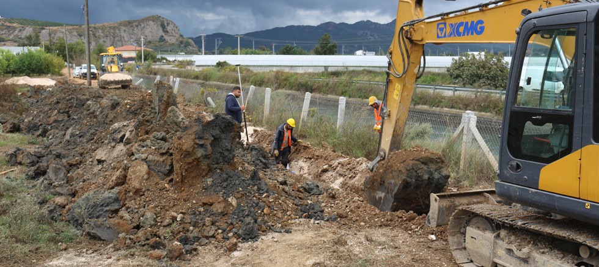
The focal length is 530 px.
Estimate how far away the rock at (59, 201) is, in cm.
843.0
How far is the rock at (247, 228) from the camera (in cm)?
698.0
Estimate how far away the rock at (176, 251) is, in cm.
634.8
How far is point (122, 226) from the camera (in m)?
7.11
